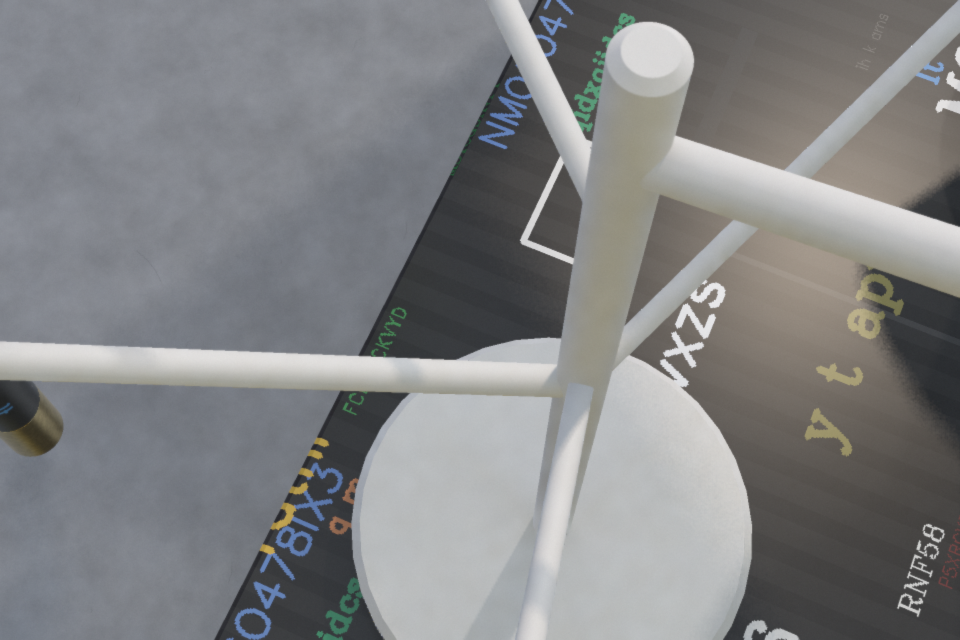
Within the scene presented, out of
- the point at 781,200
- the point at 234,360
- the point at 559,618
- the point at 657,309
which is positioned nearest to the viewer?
the point at 781,200

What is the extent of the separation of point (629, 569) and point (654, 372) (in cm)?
7.0

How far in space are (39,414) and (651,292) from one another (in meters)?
0.251

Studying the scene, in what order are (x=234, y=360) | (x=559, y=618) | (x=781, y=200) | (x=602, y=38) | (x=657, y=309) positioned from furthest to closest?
(x=602, y=38)
(x=559, y=618)
(x=657, y=309)
(x=234, y=360)
(x=781, y=200)

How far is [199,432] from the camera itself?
131.6 centimetres

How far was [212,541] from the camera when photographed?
1.277 metres

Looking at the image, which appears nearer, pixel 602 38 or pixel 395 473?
pixel 395 473

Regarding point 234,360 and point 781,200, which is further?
point 234,360

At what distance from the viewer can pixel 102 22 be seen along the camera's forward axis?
1.491 metres

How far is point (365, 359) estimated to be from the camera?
31.1 cm

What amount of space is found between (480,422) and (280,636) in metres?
0.098

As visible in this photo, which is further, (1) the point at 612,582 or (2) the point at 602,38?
(2) the point at 602,38

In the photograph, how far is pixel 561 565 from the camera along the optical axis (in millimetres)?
456

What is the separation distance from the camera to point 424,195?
141.3 centimetres

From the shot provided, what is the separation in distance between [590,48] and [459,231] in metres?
0.096

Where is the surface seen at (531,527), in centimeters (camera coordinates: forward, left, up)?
(46.1, -1.7, -6.9)

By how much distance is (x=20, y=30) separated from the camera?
58.52 inches

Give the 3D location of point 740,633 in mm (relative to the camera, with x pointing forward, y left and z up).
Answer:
(462, -87, -105)

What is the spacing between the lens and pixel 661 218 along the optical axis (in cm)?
52.0

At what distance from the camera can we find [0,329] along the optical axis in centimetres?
135.6

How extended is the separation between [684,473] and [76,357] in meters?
0.242

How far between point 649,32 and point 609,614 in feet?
0.933

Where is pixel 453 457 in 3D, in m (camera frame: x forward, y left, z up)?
(0.470, 0.009, -0.047)
